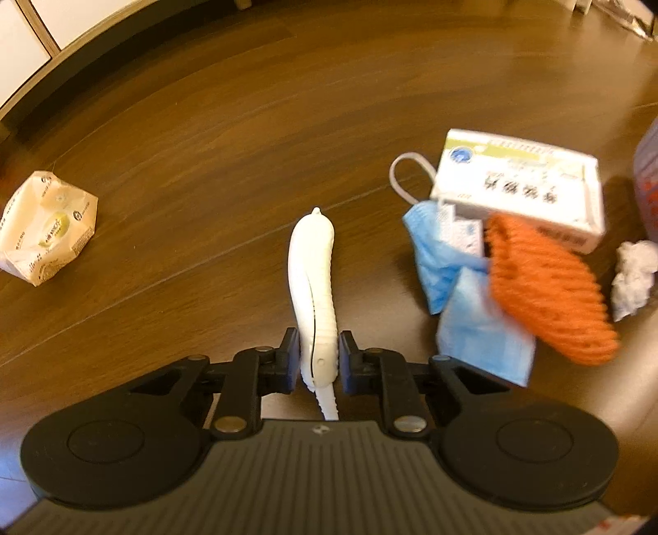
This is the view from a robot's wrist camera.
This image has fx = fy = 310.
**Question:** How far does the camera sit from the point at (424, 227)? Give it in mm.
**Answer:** 165 millimetres

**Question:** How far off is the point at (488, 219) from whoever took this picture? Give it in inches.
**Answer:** 6.7 inches

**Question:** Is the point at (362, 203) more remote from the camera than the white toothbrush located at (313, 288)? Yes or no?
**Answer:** Yes

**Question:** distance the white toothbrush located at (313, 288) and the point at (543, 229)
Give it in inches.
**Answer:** 5.7 inches

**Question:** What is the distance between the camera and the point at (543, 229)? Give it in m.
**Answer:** 0.155 metres

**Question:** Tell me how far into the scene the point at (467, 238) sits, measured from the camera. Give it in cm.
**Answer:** 16.6 centimetres

